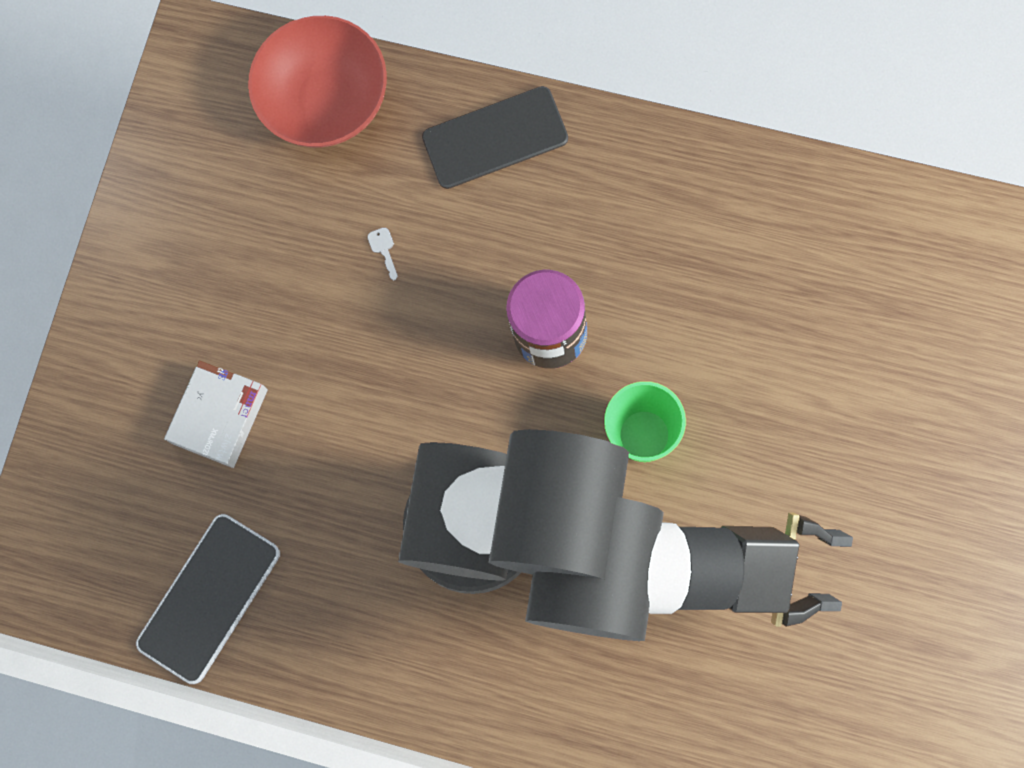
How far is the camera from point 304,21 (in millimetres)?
1675

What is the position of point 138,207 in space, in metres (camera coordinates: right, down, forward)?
(-0.392, -0.185, 1.690)

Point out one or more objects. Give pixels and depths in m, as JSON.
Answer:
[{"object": "can", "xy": [547, 318], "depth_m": 1.521}, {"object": "box", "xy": [216, 414], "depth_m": 1.609}]

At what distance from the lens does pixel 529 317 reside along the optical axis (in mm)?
1522

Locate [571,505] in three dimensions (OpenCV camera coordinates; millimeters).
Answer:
(48, 97, 1288)

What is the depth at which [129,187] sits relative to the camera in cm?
169.6

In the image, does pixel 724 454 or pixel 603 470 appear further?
pixel 724 454

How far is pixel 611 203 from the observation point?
1655 mm

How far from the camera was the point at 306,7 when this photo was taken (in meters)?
2.495

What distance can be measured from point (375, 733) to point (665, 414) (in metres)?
0.419

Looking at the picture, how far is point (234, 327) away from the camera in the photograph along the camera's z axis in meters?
1.655

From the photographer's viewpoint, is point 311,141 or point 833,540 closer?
point 833,540

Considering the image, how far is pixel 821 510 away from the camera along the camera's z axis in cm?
157.5

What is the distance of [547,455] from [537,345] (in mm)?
246

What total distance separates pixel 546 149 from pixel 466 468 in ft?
1.294

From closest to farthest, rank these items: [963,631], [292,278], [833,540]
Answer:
[833,540] < [963,631] < [292,278]

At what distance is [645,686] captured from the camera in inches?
61.06

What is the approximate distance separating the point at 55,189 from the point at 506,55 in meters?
0.718
